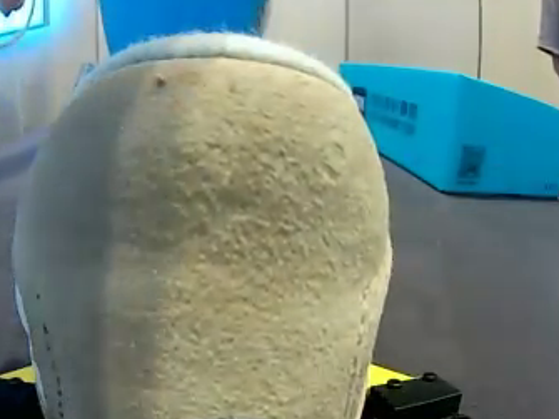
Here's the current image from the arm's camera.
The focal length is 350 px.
distance from the surface at (334, 376) to the surface at (404, 2) - 208.1 centimeters
depth to the surface at (404, 2) - 162.1 centimeters
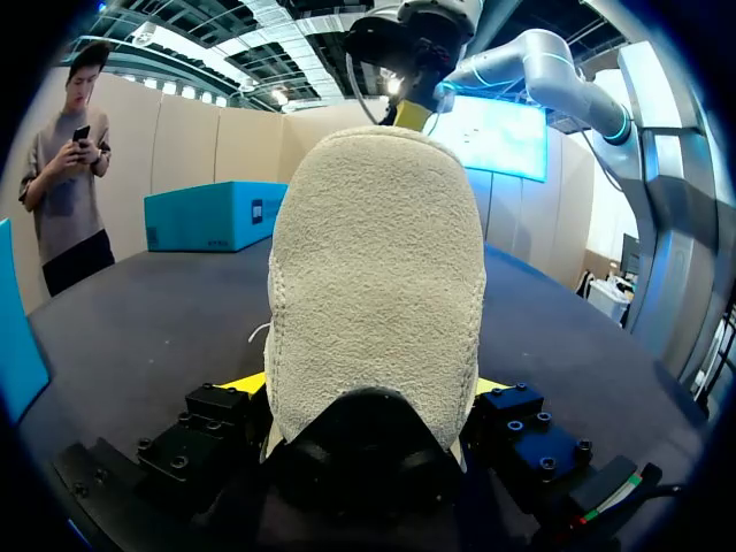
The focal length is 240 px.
distance from the surface at (262, 301) to the surface at (247, 229) - 29.3 centimeters
depth to the surface at (189, 183) - 173.9 centimeters
